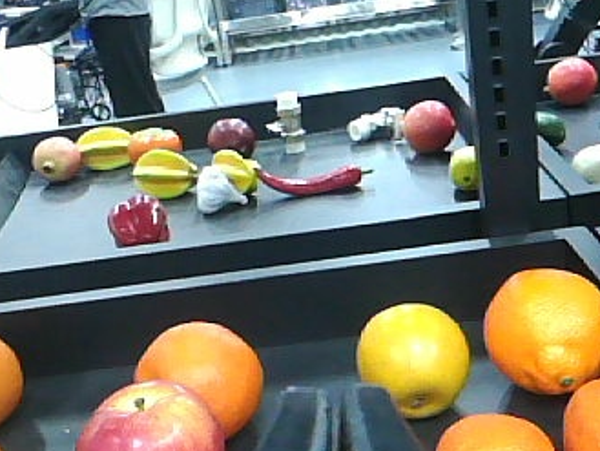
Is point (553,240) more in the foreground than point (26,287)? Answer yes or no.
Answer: yes
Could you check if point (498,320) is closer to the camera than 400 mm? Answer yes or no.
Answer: no
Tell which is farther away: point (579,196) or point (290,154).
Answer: Between point (579,196) and point (290,154), the greater distance from the camera belongs to point (290,154).
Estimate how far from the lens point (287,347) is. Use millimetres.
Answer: The camera sees point (287,347) at a depth of 831 mm.
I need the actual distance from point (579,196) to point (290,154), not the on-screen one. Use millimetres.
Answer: The distance of point (579,196) from point (290,154) is about 679 mm.
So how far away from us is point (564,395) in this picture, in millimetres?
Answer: The distance between the lens and point (564,395) is 676 mm.
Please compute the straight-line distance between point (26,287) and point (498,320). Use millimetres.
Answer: The actual distance between point (26,287) and point (498,320) is close to 498 mm.
